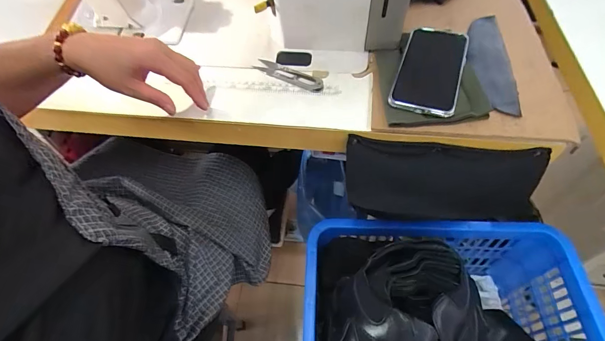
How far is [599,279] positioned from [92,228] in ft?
4.10

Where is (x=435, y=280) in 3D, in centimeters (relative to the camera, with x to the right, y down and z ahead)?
(16.6, 13.7, 42.2)

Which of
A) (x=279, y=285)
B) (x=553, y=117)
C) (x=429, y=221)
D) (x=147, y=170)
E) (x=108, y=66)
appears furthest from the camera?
(x=279, y=285)

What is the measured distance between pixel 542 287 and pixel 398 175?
35.8 centimetres

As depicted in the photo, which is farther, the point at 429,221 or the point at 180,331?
the point at 429,221

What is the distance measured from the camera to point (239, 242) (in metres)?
0.55

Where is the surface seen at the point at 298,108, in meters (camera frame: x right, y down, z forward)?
(-0.006, -0.089, 0.486)

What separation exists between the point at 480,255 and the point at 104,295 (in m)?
0.61

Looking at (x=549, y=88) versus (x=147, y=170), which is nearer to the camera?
(x=549, y=88)

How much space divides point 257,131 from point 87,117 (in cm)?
24.8

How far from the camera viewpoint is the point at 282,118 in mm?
508

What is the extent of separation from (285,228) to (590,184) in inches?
32.99

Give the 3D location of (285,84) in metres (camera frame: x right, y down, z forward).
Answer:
(-0.024, -0.123, 0.487)

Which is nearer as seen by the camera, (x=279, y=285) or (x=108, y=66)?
(x=108, y=66)

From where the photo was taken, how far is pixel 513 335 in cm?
56.0

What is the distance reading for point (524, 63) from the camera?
494 mm

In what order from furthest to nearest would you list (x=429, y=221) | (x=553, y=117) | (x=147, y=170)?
(x=147, y=170)
(x=429, y=221)
(x=553, y=117)

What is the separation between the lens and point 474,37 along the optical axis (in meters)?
0.50

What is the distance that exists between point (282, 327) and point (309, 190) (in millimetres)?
563

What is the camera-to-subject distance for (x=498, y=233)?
0.56m

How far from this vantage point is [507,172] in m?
0.42

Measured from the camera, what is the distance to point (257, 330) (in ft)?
3.41

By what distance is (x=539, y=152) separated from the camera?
1.342 feet
